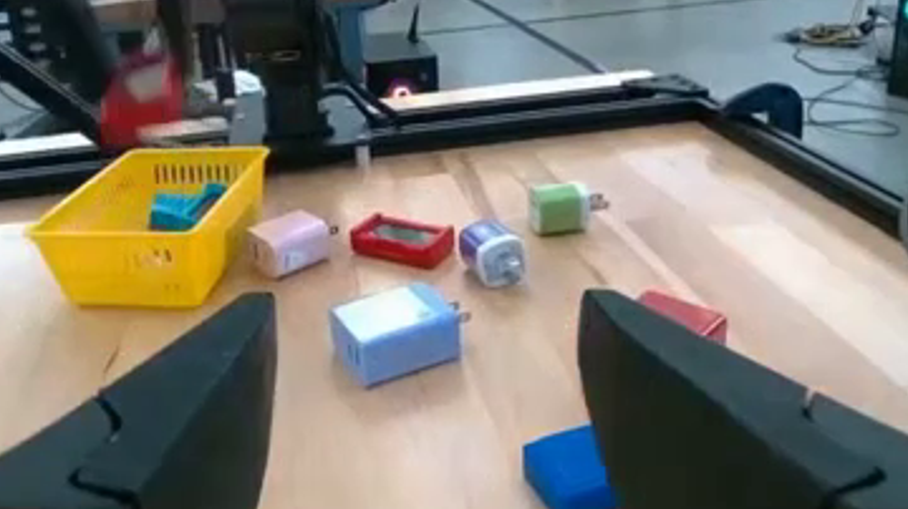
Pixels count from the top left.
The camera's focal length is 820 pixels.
End to end, the pale blue block spans about 6.5 centimetres.
The pale blue block is roughly 4.3 centimetres across.
Measured from the camera, the pale blue block is 41.2 centimetres away.
